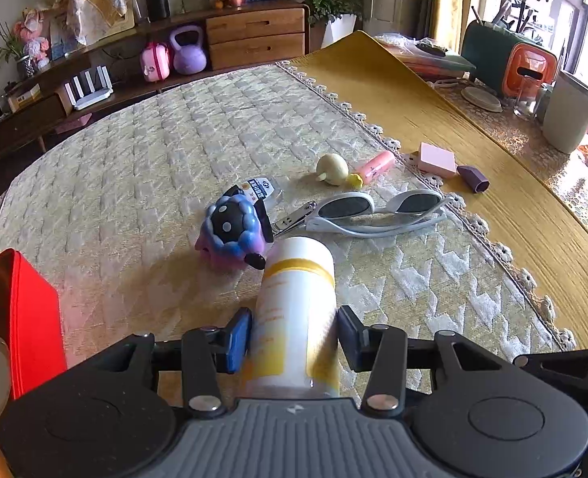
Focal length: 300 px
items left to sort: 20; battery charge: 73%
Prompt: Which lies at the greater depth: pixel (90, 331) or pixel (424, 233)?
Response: Pixel (424, 233).

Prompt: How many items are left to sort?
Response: There are 20 items left to sort.

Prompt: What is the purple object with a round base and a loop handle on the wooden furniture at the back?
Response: A kettlebell

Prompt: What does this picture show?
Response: A black gripper with blue fingertips is around a white and yellow bottle on a table with a quilted cover, with small items such as sunglasses and a toy nearby.

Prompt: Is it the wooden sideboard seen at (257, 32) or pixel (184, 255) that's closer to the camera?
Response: Pixel (184, 255).

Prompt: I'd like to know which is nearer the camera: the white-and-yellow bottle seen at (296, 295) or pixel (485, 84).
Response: The white-and-yellow bottle seen at (296, 295).

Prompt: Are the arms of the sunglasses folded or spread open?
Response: The arms of the sunglasses are folded.

